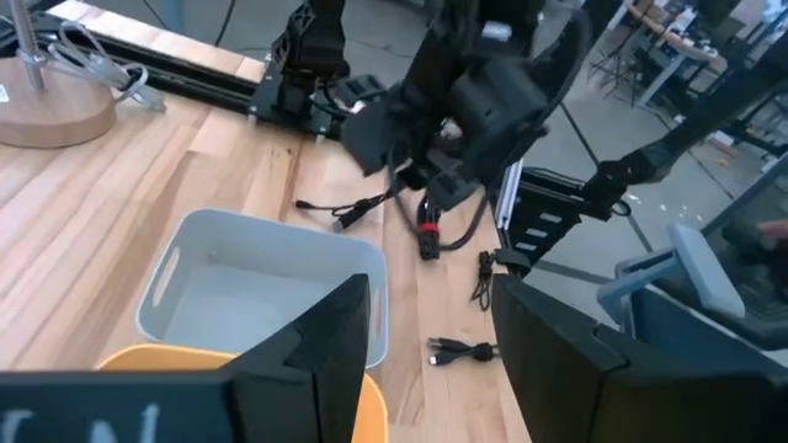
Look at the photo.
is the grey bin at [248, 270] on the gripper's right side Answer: no
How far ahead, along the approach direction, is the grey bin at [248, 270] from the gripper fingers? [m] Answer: 0.290
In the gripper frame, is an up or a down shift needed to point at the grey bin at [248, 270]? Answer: down
